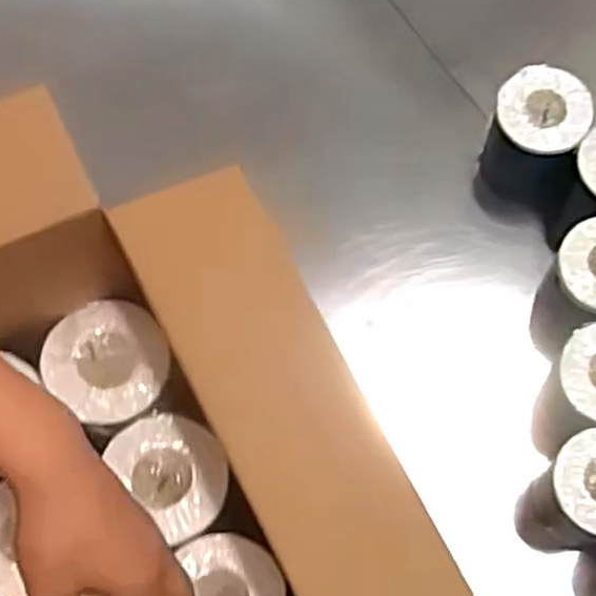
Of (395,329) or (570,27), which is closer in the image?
(395,329)

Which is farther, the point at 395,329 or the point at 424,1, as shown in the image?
the point at 424,1

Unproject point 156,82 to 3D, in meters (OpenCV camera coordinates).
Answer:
(-0.185, -0.281, 1.159)

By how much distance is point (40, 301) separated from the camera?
602 mm

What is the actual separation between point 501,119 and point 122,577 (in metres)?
0.569

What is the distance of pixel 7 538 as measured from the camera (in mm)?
568

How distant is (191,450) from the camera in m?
0.594

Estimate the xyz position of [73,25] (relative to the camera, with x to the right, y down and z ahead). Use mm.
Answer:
(-302, -364, 1207)

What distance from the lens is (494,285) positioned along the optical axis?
2.796 ft

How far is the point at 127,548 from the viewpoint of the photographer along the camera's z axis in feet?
1.456

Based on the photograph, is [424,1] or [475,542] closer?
[475,542]

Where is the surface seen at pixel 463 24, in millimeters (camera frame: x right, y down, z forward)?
(200, -323, 1022)

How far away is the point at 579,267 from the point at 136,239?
40.7 centimetres

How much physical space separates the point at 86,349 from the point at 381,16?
0.637m

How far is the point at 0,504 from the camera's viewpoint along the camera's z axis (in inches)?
22.49

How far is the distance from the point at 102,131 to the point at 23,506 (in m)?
0.803

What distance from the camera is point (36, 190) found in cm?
70.5

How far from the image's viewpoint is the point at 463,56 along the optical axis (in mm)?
1008

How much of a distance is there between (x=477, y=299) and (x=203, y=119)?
463mm

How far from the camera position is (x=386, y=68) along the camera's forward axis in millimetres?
1044

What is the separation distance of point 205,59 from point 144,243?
2.152 feet
